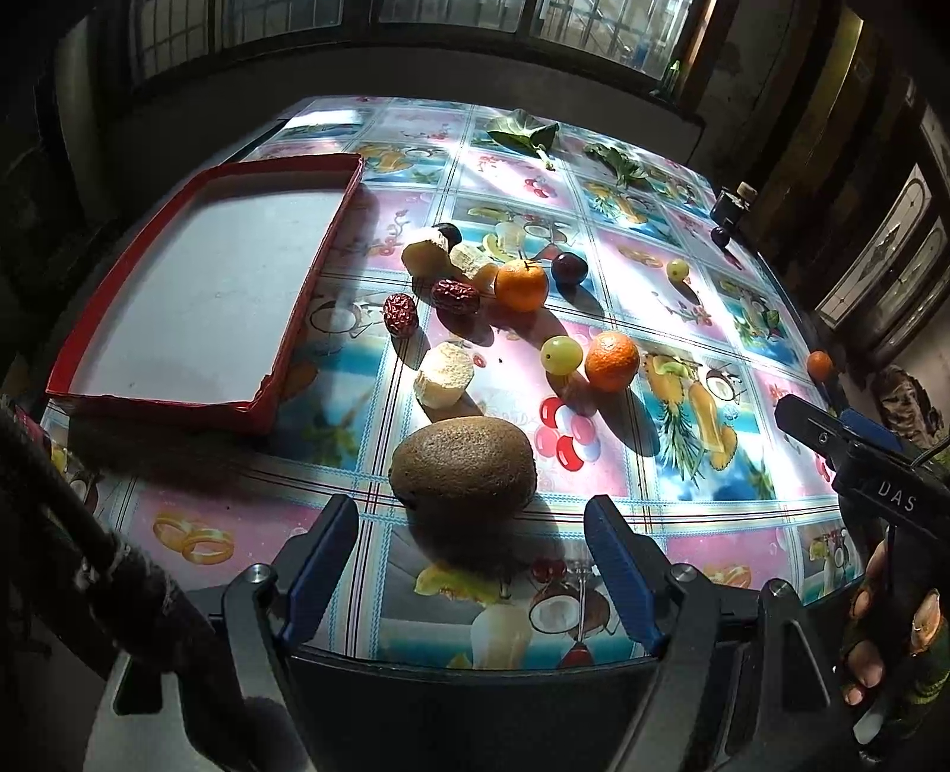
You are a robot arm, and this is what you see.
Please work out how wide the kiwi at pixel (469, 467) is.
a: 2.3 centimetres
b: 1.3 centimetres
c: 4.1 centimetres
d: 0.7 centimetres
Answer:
c
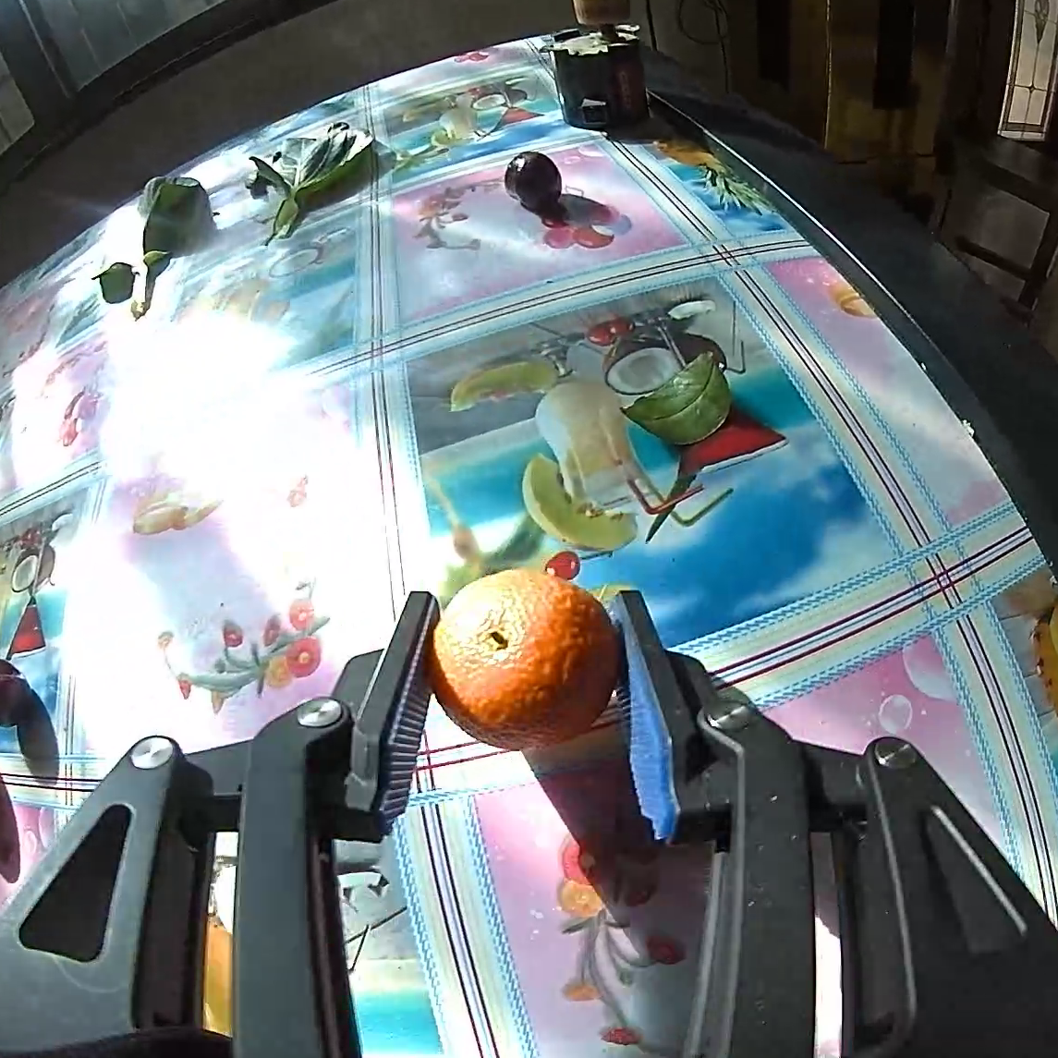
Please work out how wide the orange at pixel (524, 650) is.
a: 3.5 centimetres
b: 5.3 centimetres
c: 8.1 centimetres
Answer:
a
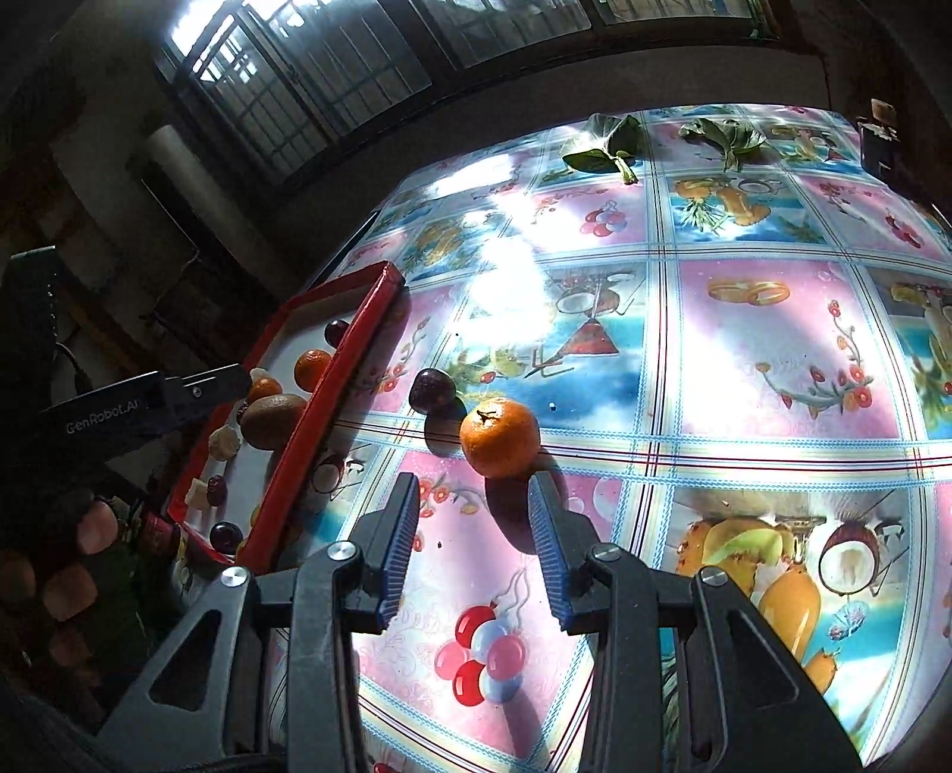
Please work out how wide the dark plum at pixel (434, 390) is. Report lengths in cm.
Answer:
2.4 centimetres
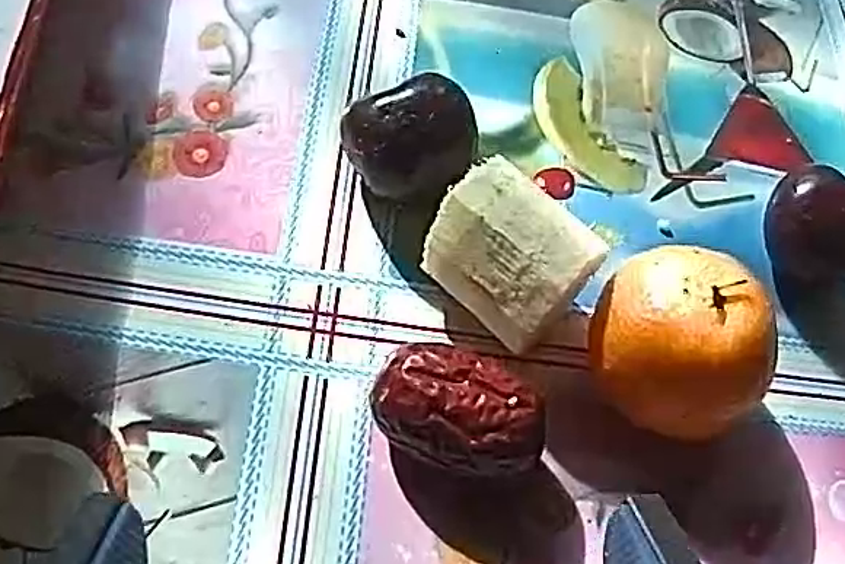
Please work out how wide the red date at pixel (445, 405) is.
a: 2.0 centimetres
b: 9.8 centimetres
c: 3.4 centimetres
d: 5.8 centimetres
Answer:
a
